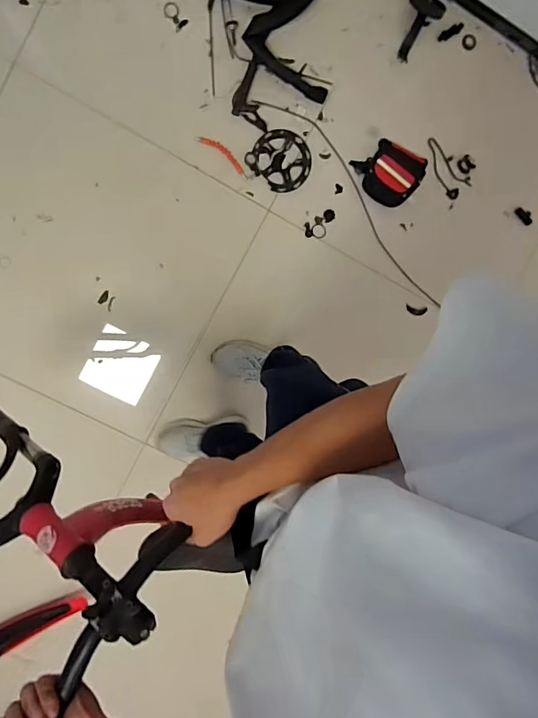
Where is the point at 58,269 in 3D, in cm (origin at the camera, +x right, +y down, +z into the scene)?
(-60.4, -26.0, 128.7)

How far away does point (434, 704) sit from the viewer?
201 mm

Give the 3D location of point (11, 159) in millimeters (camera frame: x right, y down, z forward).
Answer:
(-716, -555, 1225)

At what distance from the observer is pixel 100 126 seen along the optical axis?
1228mm

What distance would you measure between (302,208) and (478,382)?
1171 millimetres

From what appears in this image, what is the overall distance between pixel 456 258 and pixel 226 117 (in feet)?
2.69

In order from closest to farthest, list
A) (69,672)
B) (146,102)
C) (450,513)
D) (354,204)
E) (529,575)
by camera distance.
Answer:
(529,575)
(450,513)
(69,672)
(146,102)
(354,204)

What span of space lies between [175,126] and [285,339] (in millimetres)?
681

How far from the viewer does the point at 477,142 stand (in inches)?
54.44

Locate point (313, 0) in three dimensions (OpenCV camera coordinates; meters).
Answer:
(0.123, -0.995, 1.234)

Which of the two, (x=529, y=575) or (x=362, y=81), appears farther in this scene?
(x=362, y=81)

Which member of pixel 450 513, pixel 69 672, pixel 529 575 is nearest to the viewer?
pixel 529 575

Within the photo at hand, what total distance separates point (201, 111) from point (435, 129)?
69.8 centimetres

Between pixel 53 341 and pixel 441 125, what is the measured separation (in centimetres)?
131.3

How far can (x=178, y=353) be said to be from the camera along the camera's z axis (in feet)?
4.49

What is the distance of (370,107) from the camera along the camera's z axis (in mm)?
1331

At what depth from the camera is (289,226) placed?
4.446 feet

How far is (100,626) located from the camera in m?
0.47

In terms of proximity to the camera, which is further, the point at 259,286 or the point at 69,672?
the point at 259,286

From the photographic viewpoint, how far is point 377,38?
1.29m

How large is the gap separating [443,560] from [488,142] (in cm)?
149.6

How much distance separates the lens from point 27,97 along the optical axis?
1.22 meters

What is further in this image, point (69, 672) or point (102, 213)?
point (102, 213)
